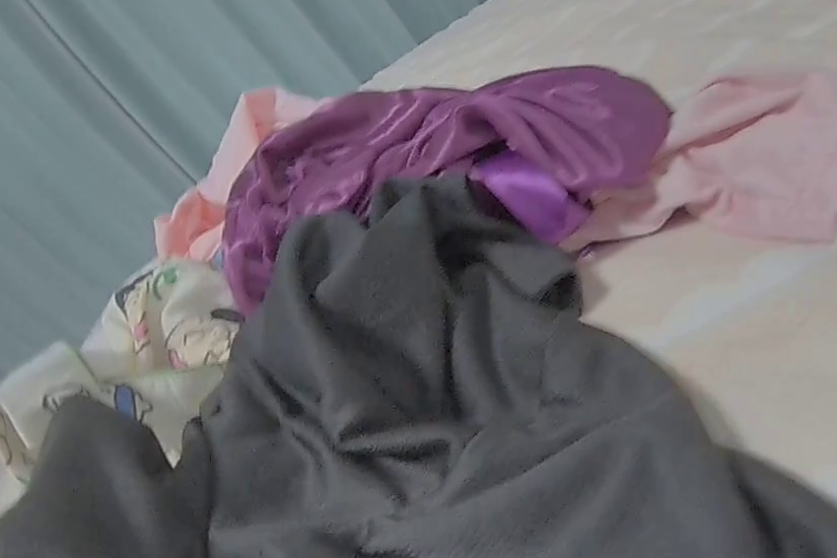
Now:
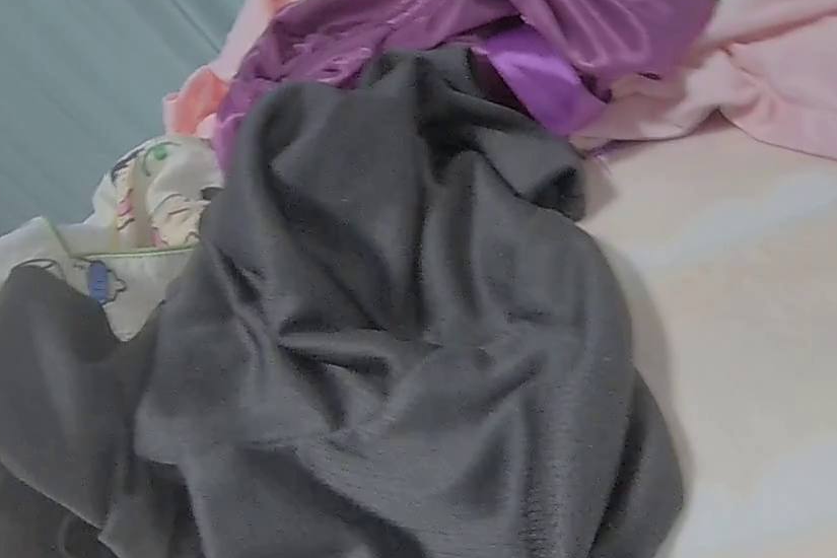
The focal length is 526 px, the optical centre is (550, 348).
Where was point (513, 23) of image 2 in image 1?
[499, 149]
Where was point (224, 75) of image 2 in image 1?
[215, 198]
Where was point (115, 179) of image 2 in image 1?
[123, 303]
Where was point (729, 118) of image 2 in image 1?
[693, 213]
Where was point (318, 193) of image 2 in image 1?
[359, 315]
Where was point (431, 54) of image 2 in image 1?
[433, 181]
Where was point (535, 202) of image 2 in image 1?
[543, 303]
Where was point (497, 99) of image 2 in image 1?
[494, 216]
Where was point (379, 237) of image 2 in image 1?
[414, 347]
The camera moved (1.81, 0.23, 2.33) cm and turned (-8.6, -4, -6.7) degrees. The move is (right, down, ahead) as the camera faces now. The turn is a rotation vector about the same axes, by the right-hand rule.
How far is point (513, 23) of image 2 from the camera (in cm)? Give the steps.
Same point in image 1: (499, 149)
Lens distortion: too large to triangulate
Estimated depth ≈ 16.0 cm
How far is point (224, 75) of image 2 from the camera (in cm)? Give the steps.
Same point in image 1: (215, 198)
Lens distortion: too large to triangulate
Estimated depth ≈ 27.4 cm
